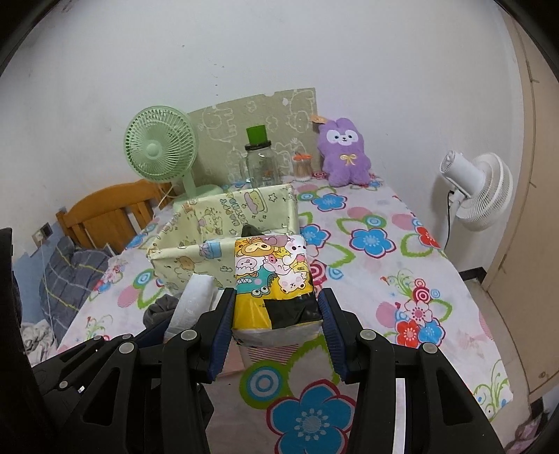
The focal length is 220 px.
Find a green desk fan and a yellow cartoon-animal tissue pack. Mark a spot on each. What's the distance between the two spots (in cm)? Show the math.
Green desk fan: at (160, 137), depth ≈ 41.9 cm
Yellow cartoon-animal tissue pack: at (276, 308), depth ≈ 10.8 cm
Gap in the image plane ≈ 39.7 cm
Depth gap = 41.9 − 10.8 = 31.1 cm
Total distance = √(gap in the image plane² + depth gap²) = √(39.7² + 31.1²) = 50.4 cm
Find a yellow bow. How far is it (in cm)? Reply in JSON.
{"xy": [348, 158], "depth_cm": 51.6}
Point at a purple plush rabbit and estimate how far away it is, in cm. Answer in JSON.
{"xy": [340, 142], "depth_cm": 52.1}
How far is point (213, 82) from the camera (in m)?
0.521
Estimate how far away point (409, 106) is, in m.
0.512
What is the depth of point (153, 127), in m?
0.404
